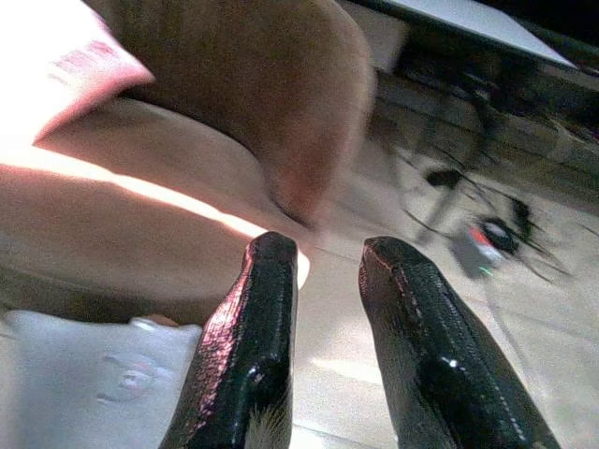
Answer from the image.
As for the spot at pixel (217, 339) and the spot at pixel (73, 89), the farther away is the spot at pixel (73, 89).
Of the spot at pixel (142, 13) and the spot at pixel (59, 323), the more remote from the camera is the spot at pixel (142, 13).
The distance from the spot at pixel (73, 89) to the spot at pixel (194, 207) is 29.5 cm.
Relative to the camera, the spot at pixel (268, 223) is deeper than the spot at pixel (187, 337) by 11.1 cm.
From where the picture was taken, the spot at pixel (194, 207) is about 67.5 cm away.
